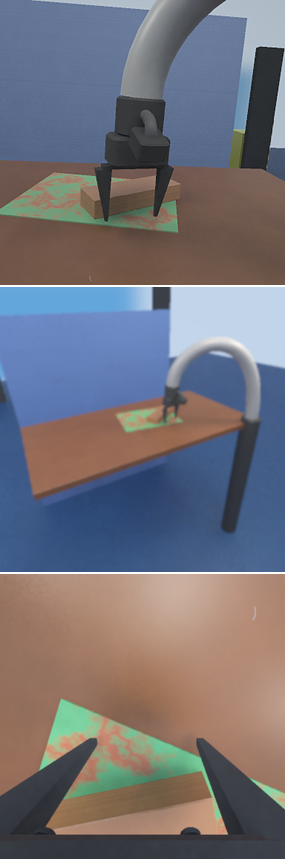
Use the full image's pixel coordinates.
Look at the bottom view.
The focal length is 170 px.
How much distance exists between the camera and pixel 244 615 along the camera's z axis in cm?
10.7

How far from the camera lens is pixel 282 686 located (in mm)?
120

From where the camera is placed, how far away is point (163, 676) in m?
0.125

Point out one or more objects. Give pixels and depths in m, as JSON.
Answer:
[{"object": "block", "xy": [140, 809], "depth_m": 0.129}]

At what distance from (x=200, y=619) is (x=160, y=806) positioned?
134mm

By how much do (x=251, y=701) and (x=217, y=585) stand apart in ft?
0.273

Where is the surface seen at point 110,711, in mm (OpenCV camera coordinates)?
(-25, -4, 137)

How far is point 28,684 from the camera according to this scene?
13.4 cm

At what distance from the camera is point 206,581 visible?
0.103 meters

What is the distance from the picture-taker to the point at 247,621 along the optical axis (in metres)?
0.108

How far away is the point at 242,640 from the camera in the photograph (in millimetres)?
112

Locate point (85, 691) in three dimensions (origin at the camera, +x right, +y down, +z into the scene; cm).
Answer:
(-4.2, -1.9, 13.3)

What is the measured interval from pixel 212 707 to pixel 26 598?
0.144 meters

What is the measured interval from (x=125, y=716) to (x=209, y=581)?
0.106 metres

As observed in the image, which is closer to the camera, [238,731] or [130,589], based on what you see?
[130,589]

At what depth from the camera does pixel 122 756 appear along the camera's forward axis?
5.84 inches
